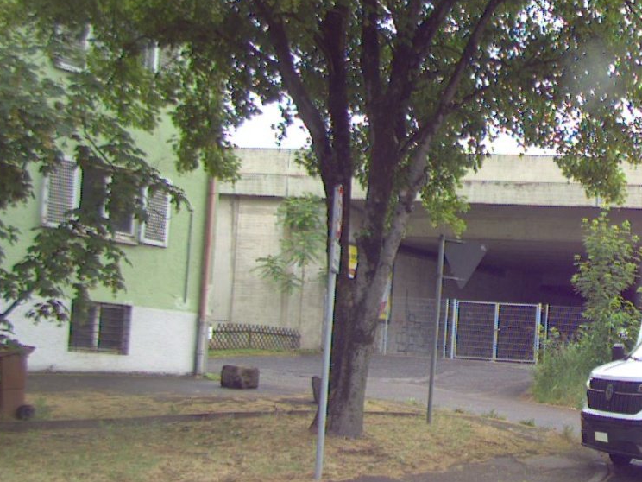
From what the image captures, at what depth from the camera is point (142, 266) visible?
18.6 metres

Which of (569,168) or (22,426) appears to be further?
(569,168)

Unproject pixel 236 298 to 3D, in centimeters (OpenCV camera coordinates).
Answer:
(-314, 214, 3406)

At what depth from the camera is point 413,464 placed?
1001 centimetres

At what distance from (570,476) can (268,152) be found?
2552 centimetres

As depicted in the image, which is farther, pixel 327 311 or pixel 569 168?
pixel 569 168

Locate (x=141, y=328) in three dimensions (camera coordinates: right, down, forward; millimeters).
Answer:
(-3552, 1758, 18501)

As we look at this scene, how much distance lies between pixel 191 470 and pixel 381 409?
14.1 ft

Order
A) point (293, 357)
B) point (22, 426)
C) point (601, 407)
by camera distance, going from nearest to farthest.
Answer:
point (601, 407), point (22, 426), point (293, 357)

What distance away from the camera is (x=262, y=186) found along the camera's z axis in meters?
34.0

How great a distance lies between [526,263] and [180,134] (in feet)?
109

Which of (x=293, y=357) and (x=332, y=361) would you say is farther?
(x=293, y=357)

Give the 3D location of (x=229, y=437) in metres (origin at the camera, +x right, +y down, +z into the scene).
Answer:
(-1.12, 2.35, 10.91)

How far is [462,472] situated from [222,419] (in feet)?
12.2

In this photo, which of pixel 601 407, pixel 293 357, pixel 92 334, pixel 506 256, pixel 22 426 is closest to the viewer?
pixel 601 407

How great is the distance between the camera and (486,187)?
3084cm

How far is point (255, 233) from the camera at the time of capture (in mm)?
34164

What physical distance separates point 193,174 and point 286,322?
564 inches

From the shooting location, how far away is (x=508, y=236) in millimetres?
33804

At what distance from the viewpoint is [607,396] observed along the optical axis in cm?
1025

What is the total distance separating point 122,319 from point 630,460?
11123 millimetres

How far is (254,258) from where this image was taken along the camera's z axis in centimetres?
3399

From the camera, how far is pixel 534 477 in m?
9.44
